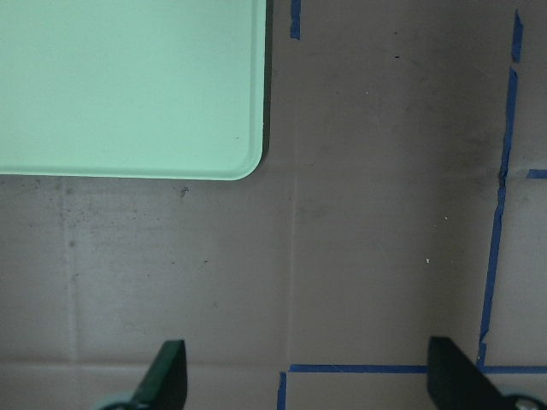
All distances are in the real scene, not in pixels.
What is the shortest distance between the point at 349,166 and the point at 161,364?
0.345 m

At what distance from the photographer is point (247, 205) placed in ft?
1.443

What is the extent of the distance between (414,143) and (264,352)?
29.5cm

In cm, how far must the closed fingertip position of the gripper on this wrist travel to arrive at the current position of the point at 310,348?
33.2

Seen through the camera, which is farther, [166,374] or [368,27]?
[368,27]

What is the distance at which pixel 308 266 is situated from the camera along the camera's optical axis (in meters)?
0.454

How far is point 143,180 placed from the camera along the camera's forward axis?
431 millimetres

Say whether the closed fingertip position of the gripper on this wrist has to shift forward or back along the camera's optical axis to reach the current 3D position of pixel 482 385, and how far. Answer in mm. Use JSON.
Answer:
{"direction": "back", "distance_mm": 49}

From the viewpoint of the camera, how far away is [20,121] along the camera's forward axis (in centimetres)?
41.4

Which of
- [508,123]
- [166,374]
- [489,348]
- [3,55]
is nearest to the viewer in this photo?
[166,374]

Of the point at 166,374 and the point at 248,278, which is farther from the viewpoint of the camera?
the point at 248,278

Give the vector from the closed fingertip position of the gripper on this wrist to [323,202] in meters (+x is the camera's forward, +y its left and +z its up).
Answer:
(0.282, -0.042, 0.062)

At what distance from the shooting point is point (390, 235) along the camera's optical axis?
1.479ft

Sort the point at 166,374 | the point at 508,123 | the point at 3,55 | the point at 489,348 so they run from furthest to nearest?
the point at 489,348
the point at 508,123
the point at 3,55
the point at 166,374

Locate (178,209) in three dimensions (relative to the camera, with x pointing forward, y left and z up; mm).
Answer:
(438, 106, -4)

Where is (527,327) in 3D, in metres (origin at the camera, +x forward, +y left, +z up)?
(0.475, -0.304, -0.146)

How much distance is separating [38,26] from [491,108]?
0.483 m

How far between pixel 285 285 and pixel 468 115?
276 millimetres

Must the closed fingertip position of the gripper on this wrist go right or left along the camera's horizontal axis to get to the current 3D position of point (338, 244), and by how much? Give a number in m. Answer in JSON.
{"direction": "right", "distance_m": 0.061}

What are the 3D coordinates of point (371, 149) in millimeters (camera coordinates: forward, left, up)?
(434, -106, 63)

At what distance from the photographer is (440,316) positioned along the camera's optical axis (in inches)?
18.48

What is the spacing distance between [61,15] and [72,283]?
28.4cm

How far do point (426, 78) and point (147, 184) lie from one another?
321 mm

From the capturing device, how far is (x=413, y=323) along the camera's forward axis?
470 millimetres

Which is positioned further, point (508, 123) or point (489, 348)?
point (489, 348)

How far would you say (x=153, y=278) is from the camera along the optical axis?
0.450 meters

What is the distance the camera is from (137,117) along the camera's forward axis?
418 millimetres
